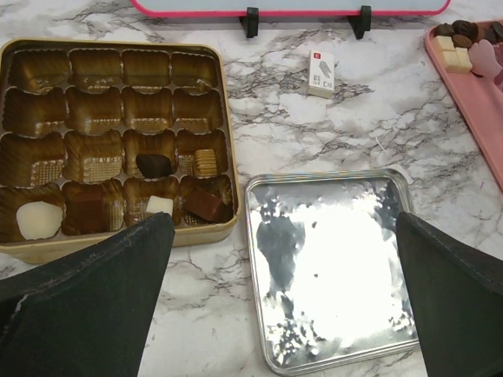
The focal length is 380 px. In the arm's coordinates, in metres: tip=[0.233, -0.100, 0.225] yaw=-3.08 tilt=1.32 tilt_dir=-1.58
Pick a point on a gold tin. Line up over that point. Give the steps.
Gold tin: at (99, 102)
Where the gripper would land: (227, 291)
Error right in the image: about -0.129 m
Error up in the image: about 0.152 m
Image right, in the arm's axes = (cos(yaw), sin(yaw)) = (cos(-3.08), sin(-3.08)) = (-0.998, -0.062)
Image up, in the arm's axes = (-sin(yaw), cos(yaw)) = (0.062, -0.998)
Move = error right * image right + error up * image up = -0.129 * (-0.998, -0.062) + 0.152 * (0.062, -0.998) = (0.138, -0.144) m
Target = tip + move = (0.233, -0.100) + (0.138, -0.144) = (0.371, -0.244) m
Distance to move = sqrt(0.138^2 + (-0.144)^2) = 0.199 m
Already lined up (within 0.02 m)? 0.199 >= 0.02, so no
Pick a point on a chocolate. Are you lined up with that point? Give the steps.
Chocolate: at (153, 163)
Where the gripper would land: (227, 291)
Error right in the image: about -0.076 m
Error up in the image: about 0.101 m
Image right, in the arm's axes = (cos(yaw), sin(yaw)) = (cos(-3.08), sin(-3.08)) = (-0.998, -0.062)
Image up, in the arm's axes = (-sin(yaw), cos(yaw)) = (0.062, -0.998)
Move = error right * image right + error up * image up = -0.076 * (-0.998, -0.062) + 0.101 * (0.062, -0.998) = (0.082, -0.096) m
Target = tip + move = (0.233, -0.100) + (0.082, -0.096) = (0.315, -0.196) m
Distance to move = sqrt(0.082^2 + (-0.096)^2) = 0.126 m
Lined up (within 0.02 m)? 0.126 >= 0.02, so no
